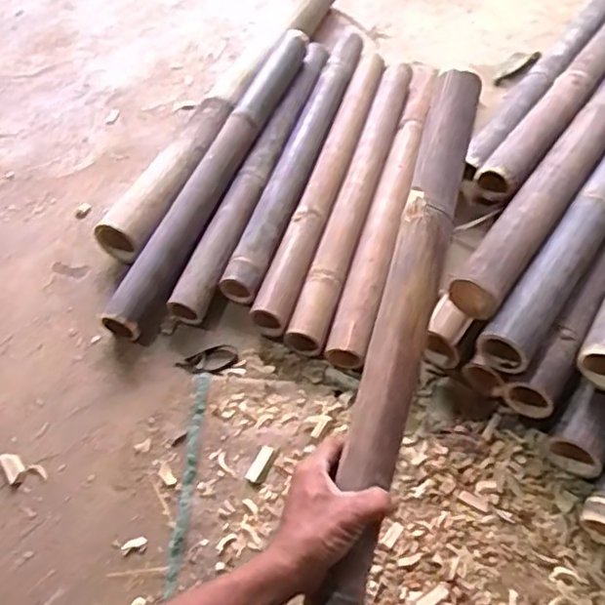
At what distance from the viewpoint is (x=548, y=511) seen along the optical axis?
2.379ft

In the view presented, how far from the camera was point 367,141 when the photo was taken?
105.1cm

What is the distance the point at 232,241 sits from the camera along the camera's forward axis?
90.9 centimetres

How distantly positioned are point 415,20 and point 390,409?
1.074m

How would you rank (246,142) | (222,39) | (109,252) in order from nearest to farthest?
(109,252)
(246,142)
(222,39)

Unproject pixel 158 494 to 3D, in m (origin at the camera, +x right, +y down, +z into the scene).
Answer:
(-0.169, 0.226, 0.732)

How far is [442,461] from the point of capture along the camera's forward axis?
76.4 centimetres

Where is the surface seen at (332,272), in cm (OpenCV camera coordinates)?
(4.2, -4.2, 88.1)

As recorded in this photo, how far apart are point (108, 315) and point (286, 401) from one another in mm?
255

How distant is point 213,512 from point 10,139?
2.466 ft

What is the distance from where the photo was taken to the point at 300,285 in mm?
872

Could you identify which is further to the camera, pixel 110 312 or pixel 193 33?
pixel 193 33

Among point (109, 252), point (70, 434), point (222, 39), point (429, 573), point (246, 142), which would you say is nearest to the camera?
point (429, 573)

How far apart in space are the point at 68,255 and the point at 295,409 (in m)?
0.425

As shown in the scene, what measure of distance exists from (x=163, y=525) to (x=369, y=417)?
0.293 m

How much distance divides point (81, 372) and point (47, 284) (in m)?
0.159

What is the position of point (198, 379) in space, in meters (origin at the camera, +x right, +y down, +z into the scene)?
(-0.137, 0.101, 0.818)

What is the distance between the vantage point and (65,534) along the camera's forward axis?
703mm

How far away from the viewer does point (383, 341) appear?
627mm

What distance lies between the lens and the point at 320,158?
3.349 feet

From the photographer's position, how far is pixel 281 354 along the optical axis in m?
0.851

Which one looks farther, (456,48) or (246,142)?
(456,48)
